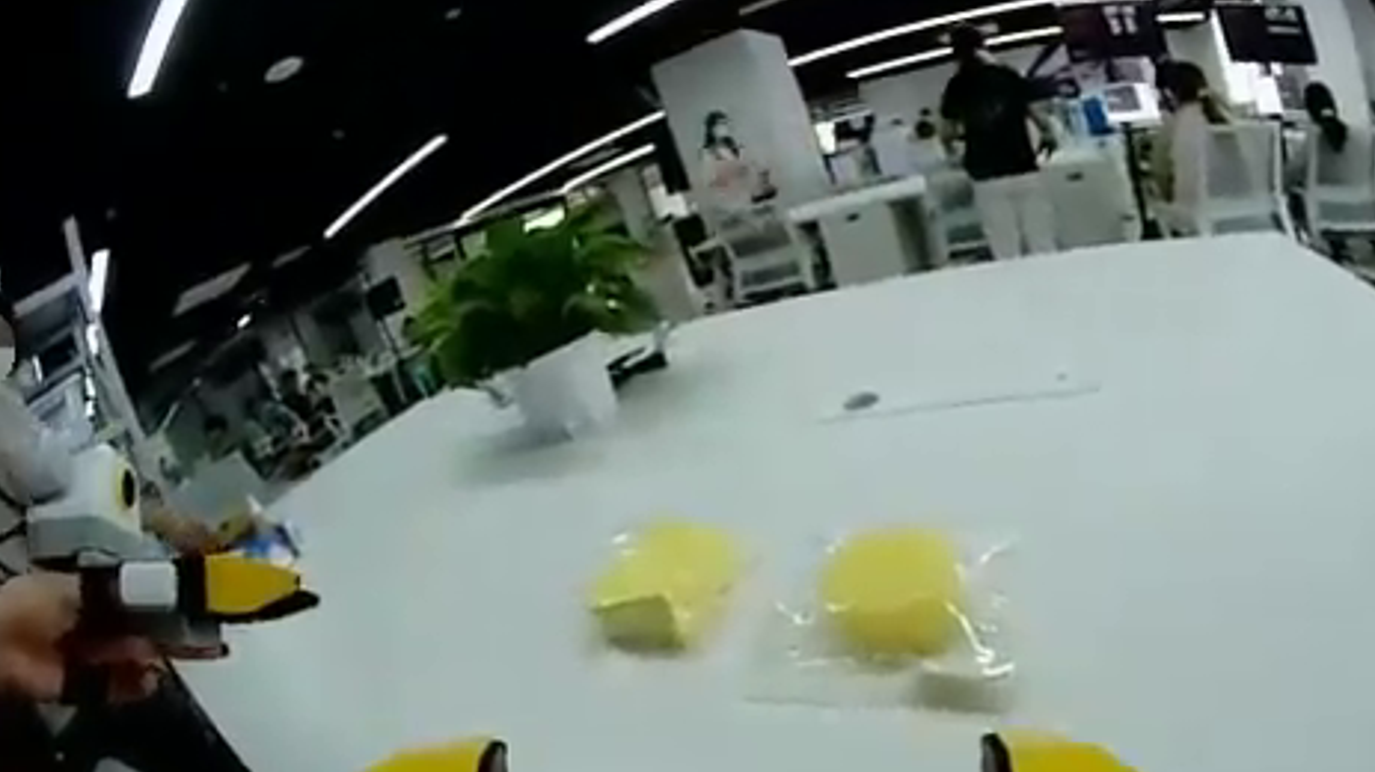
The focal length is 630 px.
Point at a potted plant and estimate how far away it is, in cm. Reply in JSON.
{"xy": [518, 319], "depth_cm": 76.9}
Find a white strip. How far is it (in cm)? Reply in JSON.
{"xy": [438, 141], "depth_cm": 461.4}
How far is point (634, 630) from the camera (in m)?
0.41
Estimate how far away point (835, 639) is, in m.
0.36
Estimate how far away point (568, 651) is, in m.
0.43
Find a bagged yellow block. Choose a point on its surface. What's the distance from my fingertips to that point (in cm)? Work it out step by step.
Where the fingertips would meet: at (795, 727), depth: about 12.8 cm
Bagged yellow block: at (669, 577), depth: about 40.1 cm
Forward = object depth - fingertip depth = 40.1 - 12.8 = 27.3 cm
Right of the fingertips: about -5.9 cm
Down from the fingertips: about 1.3 cm
Distance = sqrt(forward^2 + right^2 + down^2) = sqrt(27.3^2 + (-5.9)^2 + 1.3^2) = 28.0 cm
